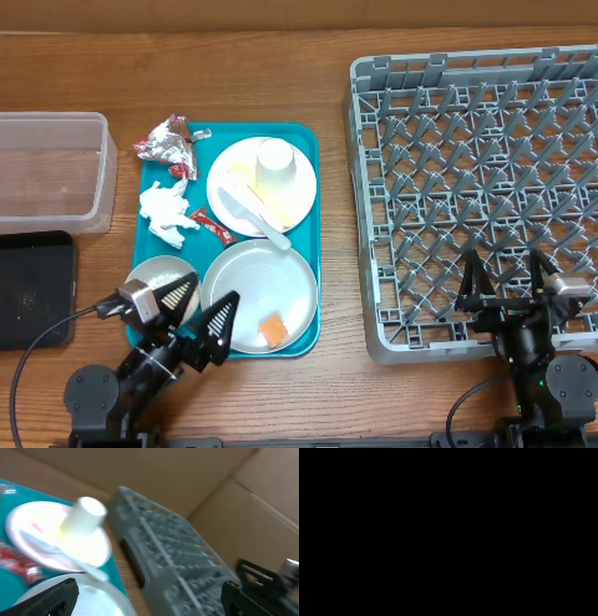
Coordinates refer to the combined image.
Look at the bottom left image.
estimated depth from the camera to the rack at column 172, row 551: 54.1 centimeters.
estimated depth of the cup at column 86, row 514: 29.1 centimeters.
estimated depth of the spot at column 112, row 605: 27.6 centimeters.
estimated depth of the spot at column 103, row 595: 27.6 centimeters.
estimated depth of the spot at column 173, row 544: 57.4 centimeters.
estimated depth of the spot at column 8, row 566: 20.6 centimeters.
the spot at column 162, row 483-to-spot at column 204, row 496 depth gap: 23.8 centimeters.
